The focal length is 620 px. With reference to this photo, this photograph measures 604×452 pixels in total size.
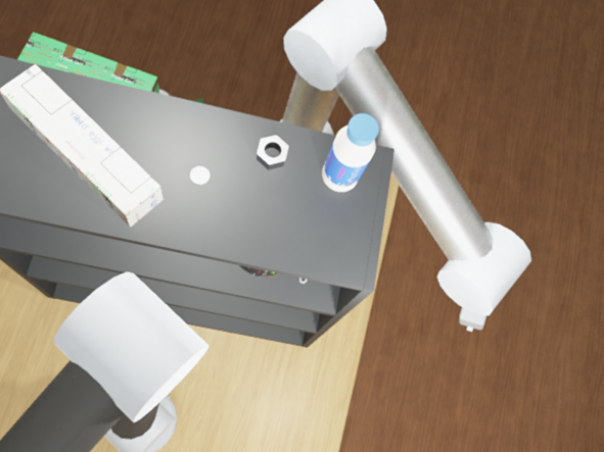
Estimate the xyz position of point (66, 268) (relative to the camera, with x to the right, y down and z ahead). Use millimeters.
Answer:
(-364, 67, 973)

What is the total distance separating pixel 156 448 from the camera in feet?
3.423

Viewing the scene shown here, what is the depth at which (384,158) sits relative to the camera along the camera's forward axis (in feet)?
2.403

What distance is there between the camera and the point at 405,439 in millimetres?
1947

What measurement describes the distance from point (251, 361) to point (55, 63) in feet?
1.972

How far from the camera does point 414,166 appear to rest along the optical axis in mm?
832

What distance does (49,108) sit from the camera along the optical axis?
0.651 meters

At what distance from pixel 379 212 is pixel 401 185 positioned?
0.169 meters

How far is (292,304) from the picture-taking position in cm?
83.3

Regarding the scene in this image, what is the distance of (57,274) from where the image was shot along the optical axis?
968 mm

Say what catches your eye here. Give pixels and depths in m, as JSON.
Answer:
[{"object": "box", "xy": [82, 145], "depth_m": 0.644}, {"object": "bottle", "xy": [351, 153], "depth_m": 0.625}, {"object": "nut", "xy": [275, 145], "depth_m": 0.709}, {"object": "coin", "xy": [199, 176], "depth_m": 0.692}]

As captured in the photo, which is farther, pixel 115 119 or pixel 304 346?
pixel 304 346

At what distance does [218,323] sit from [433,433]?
1119 mm

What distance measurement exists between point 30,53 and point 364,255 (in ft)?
2.049

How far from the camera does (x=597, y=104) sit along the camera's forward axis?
2.460 metres

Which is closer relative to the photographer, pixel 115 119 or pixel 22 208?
pixel 22 208

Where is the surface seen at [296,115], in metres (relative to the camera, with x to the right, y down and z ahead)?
(-0.007, -0.176, 0.986)
